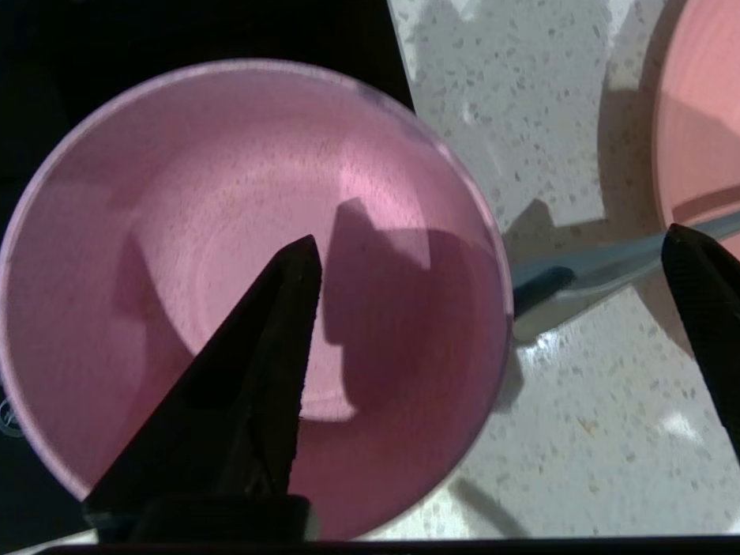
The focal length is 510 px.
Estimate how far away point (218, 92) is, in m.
0.128
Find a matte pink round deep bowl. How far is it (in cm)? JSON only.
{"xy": [198, 246], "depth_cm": 16.7}
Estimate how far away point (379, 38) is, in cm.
17.1
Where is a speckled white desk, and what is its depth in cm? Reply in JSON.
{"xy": [595, 428], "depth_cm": 19.7}
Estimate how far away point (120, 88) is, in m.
0.169
